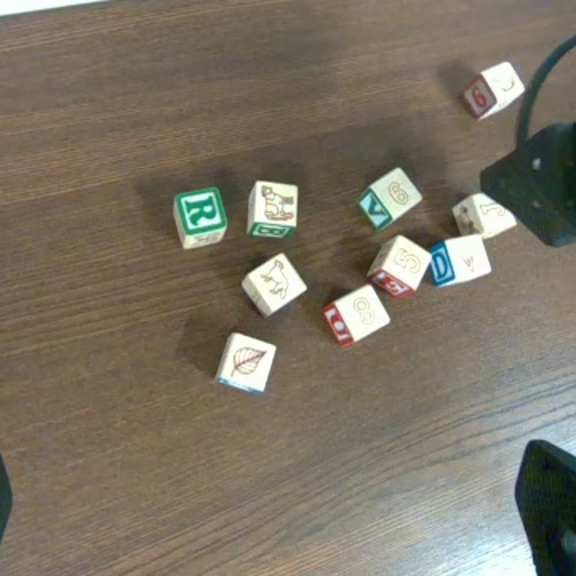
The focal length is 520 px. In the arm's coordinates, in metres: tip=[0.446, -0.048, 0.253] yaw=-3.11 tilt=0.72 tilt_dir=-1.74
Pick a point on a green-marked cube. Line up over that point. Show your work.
Green-marked cube: pixel (199, 215)
Going straight down, the gripper lands at: (195, 435)
Gap right in the picture ≈ -0.006 m
Gap up in the picture ≈ 0.143 m
Picture right, in the arm's axes = (cos(yaw), sin(yaw)) = (cos(-3.11), sin(-3.11)) = (-1.000, -0.032)
Picture up, in the arm's axes = (-sin(yaw), cos(yaw)) = (0.032, -1.000)
Move = gap right × picture right + gap up × picture up = -0.006 × (-1.000, -0.032) + 0.143 × (0.032, -1.000) = (0.011, -0.143) m
Goal = tip + move = (0.446, -0.048) + (0.011, -0.143) = (0.457, -0.191) m
Length of the move = √(0.011² + (-0.143)²) = 0.143 m
Lined up before the move (within 0.02 m)? 0.143 ≥ 0.02, so no
